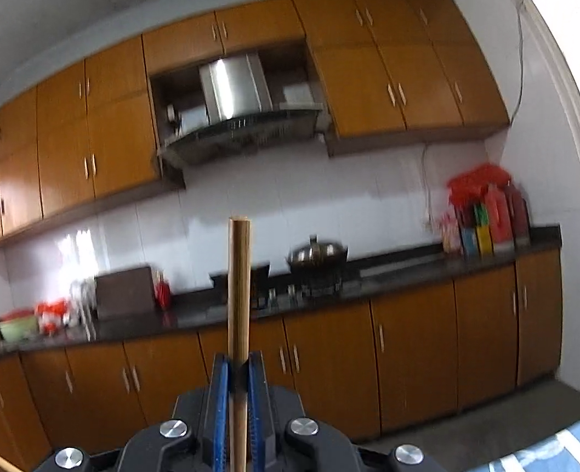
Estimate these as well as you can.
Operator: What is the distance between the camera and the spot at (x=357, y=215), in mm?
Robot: About 1986 millimetres.
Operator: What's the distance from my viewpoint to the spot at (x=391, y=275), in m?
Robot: About 1.662 metres.
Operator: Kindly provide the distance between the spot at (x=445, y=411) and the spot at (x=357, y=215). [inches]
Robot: About 47.0 inches.
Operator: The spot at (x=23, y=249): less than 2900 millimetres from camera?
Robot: Yep.
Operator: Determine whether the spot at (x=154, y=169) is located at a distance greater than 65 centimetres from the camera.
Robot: Yep.
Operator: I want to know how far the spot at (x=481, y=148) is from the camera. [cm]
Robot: About 200.5 centimetres.
